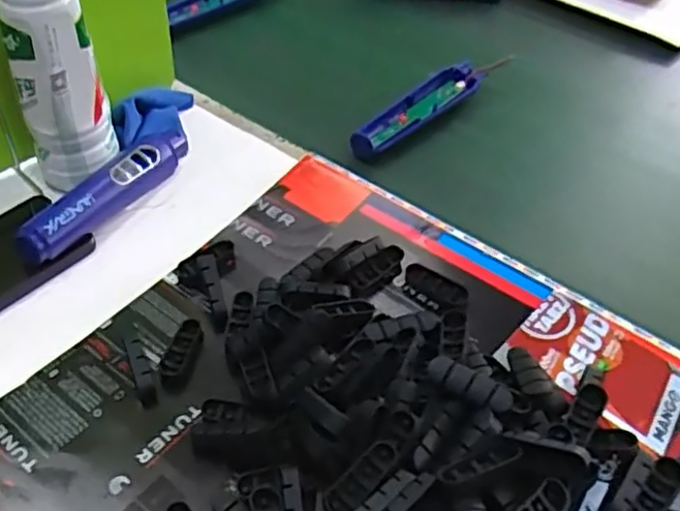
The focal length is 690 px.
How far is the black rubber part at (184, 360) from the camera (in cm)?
45.4
